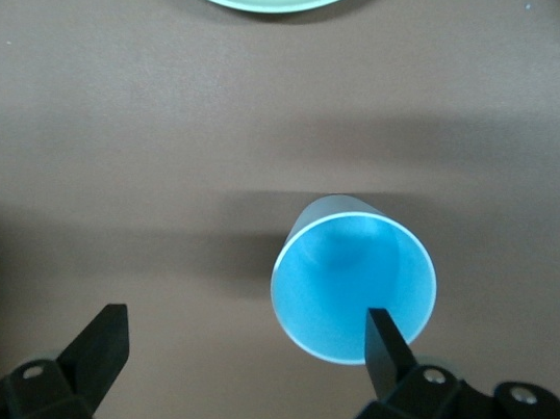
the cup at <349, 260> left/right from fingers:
6.1 cm to the right.
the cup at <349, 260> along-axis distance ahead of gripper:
10.7 cm.
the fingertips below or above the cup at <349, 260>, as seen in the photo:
Below.
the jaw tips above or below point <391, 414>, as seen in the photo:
Above.
